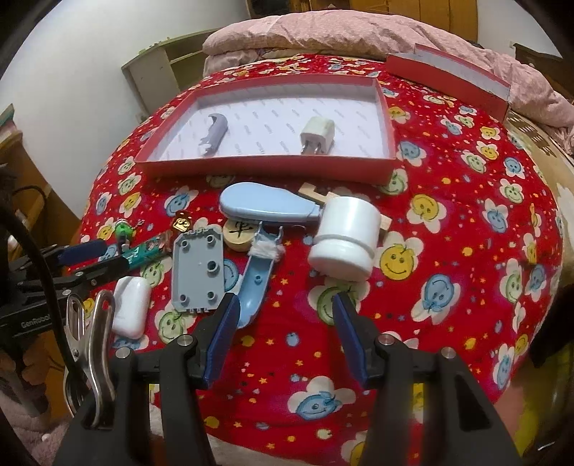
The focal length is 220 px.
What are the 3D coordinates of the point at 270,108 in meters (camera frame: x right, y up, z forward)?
(-0.022, 0.176, 0.257)

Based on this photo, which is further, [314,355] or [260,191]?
[260,191]

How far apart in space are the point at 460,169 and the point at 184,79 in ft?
5.267

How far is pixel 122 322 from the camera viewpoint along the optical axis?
134 mm

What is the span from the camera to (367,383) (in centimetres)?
6.2

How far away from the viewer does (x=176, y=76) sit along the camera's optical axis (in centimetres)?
99.6

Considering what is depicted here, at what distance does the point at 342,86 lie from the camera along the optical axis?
0.239 m

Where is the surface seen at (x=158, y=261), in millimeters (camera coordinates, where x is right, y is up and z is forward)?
(-118, -19, 179)

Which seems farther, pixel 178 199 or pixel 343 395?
pixel 178 199

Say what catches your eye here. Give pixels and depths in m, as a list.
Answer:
- red smiley-flower blanket (448, 222): 0.146 m
- white bottle (346, 238): 0.122 m
- white charger (318, 135): 0.179 m
- red tray (265, 163): 0.177 m

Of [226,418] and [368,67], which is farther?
[368,67]

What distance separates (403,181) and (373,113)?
11.5 centimetres

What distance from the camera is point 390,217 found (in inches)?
6.35

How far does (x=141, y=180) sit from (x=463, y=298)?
14.45 inches

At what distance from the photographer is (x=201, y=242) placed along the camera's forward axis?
0.567 feet

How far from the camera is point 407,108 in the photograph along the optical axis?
224 millimetres

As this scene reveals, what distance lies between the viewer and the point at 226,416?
10.3cm

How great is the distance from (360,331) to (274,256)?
81 mm
